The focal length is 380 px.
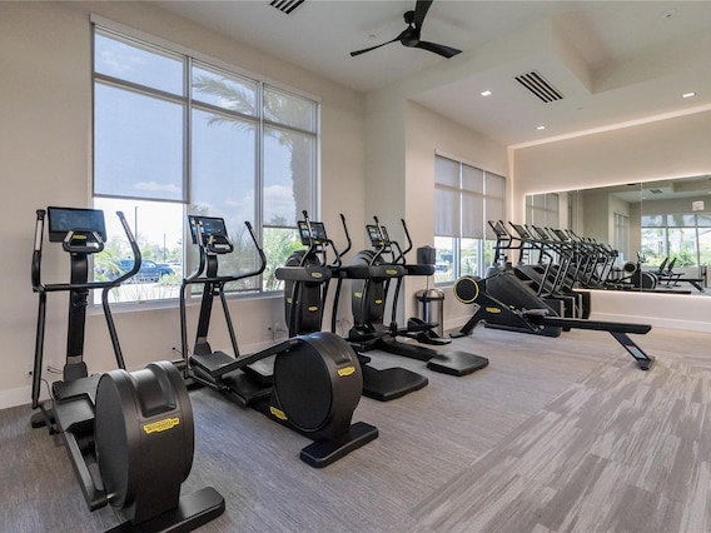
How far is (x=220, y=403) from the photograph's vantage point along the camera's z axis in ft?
10.8

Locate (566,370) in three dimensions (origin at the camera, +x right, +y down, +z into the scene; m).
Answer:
(2.29, 1.14, 4.25)

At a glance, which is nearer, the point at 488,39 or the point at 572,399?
the point at 572,399

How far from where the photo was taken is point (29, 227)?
323cm

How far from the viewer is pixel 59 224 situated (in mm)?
2831

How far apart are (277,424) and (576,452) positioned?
203 cm

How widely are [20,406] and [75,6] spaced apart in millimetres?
3620

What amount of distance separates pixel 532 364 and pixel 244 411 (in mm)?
3254

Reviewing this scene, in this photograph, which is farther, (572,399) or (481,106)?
(481,106)

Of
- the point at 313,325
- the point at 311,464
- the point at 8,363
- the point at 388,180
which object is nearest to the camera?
the point at 311,464

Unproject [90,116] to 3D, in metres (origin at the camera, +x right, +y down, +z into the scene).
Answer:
(-2.52, -1.42, 3.56)

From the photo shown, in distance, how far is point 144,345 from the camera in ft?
12.7

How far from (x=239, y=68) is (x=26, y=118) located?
7.73 ft

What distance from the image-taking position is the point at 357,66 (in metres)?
5.46

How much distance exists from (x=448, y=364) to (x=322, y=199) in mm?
2938

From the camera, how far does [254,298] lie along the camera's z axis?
482 cm

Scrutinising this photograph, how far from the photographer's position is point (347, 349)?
2.53 meters

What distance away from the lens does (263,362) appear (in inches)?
139

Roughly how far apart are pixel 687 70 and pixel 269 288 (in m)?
6.11

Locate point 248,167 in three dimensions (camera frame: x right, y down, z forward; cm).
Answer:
(-136, -126, 480)

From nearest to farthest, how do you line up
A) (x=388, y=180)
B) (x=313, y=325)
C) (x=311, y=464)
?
(x=311, y=464) < (x=313, y=325) < (x=388, y=180)

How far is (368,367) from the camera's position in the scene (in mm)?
4022

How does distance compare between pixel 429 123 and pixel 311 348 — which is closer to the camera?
pixel 311 348
